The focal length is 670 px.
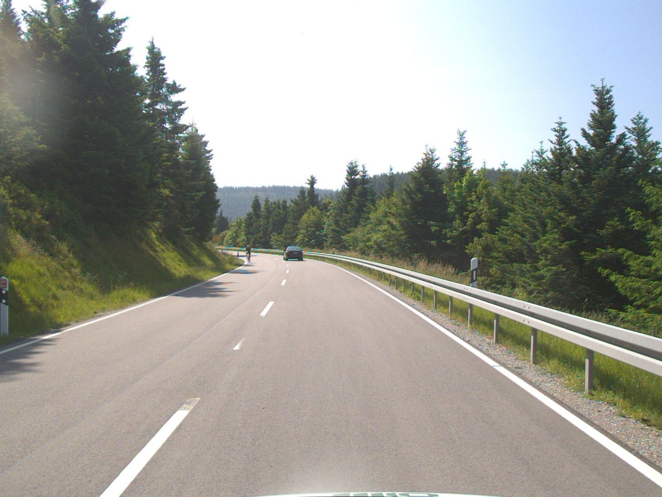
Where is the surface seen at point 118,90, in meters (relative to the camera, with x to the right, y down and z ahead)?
(-9.66, -6.84, 30.64)

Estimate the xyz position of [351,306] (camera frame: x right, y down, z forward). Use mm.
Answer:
(543, 1437, 17364)

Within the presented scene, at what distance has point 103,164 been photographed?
29440 millimetres

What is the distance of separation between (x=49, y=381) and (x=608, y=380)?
21.1 feet

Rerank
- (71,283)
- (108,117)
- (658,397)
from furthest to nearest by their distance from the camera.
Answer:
(108,117) → (71,283) → (658,397)

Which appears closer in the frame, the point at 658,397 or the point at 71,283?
the point at 658,397

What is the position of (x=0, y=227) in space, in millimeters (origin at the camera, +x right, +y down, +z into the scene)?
(-10060, -601, 20617)

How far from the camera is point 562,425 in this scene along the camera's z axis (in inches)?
226

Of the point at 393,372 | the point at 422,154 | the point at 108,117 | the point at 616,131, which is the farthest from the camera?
the point at 422,154

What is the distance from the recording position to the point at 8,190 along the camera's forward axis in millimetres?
25188

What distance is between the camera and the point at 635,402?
21.8 feet

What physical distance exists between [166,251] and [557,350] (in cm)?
3305

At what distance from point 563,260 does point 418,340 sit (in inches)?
714

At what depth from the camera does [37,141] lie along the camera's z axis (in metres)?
26.3

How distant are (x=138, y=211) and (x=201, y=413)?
25.3 m

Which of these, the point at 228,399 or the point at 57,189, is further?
the point at 57,189

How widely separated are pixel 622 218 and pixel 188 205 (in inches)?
1273

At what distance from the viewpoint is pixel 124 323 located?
46.7 feet

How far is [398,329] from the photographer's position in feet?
41.1

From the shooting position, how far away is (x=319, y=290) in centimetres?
2324

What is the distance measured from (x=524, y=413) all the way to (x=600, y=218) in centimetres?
2101

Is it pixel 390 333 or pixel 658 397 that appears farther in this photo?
pixel 390 333

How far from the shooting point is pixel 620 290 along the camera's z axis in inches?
1011
